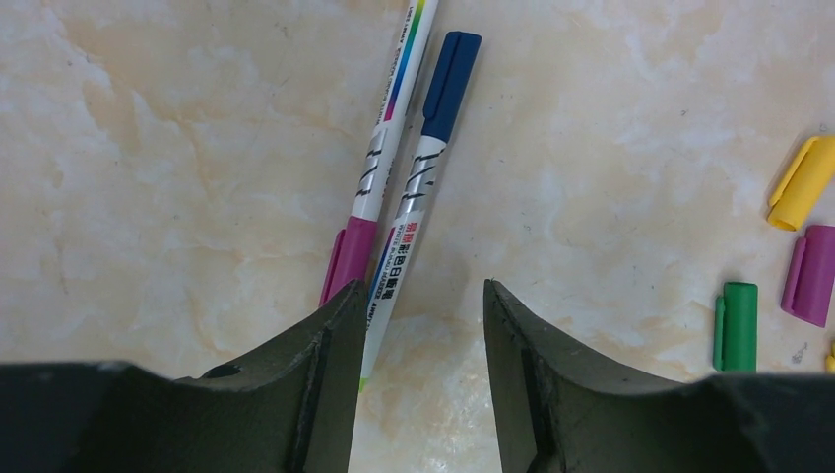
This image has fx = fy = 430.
### Does the end effector have to travel left to line up with the blue cap @ (462, 43)?
no

### Determine the left-right offset of the magenta cap @ (809, 280) from the fingertips. Give it in centimetres.
right by 16.0 cm

### How much more forward travel do the fingers need to be level with the blue cap @ (462, 43) in centimetres?
~7.0 cm

